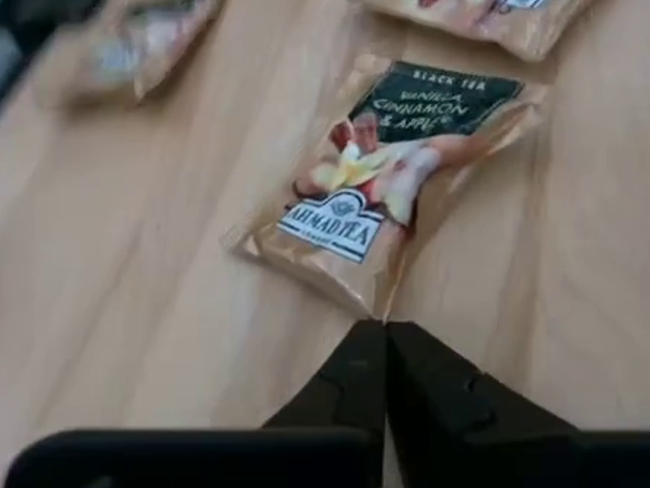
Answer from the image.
between the spot at (x=555, y=37) and the spot at (x=75, y=112) which is further from camera
The spot at (x=75, y=112).
how far between the spot at (x=318, y=283) and the spot at (x=120, y=57)
Give it in cm.
Around 14.3 cm.
Which is closest to the camera between the spot at (x=120, y=57) and the spot at (x=255, y=103)?
The spot at (x=255, y=103).
